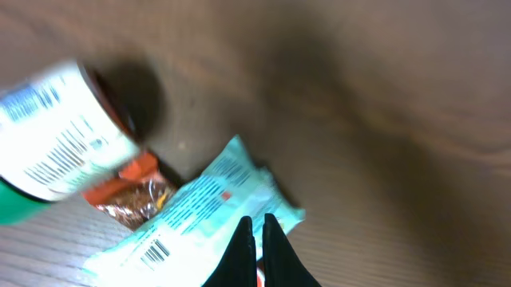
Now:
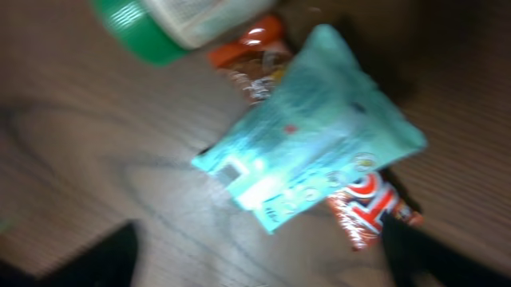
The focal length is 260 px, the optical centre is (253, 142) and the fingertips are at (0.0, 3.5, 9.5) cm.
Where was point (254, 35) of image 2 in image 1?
[133, 170]
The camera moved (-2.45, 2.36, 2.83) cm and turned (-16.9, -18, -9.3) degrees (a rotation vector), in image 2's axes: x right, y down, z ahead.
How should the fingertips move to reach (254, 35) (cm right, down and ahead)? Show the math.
Match in image 1: (133, 170)
Lens distortion: small
With the camera's turn undone = (133, 170) rotated by (16.9, 18, 9.3) degrees = (224, 81)
Shift in y = 81 - 35 = 46 px
Pixels from centre = 81 - 142 = -61 px
Depth = (focal length * move down - pixels from centre * move ahead) / shift = (260 * 2.36 - (-61) * 2.83) / 46 = (613.6 - (-172.63)) / 46 = 786.23 / 46 = 17.1 cm
Right of the camera = (x - centre x) * depth / focal length = (254 - 253) * 17.1 / 260 = 0.1 cm
Down from the camera = (y - centre y) * depth / focal length = (35 - 142) * 17.1 / 260 = -7.0 cm
From the fingertips = (right, down, depth) - fingertips = (0.1, -7.0, 17.1) - (0.0, 3.5, 9.5) = (0.1, -10.5, 7.6) cm
Between the fingers? no
